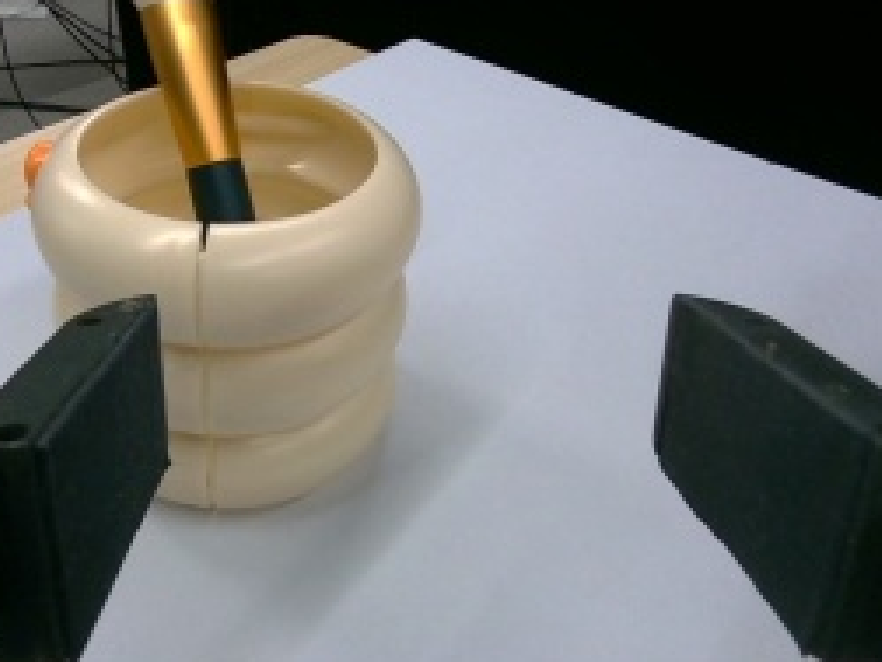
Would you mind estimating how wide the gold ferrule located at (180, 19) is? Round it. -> ~2 centimetres
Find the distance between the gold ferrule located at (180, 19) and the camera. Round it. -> ~21 centimetres
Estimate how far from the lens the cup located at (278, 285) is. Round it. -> ~17 centimetres
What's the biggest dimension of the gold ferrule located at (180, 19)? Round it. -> ~5 centimetres
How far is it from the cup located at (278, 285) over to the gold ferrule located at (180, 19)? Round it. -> ~9 centimetres
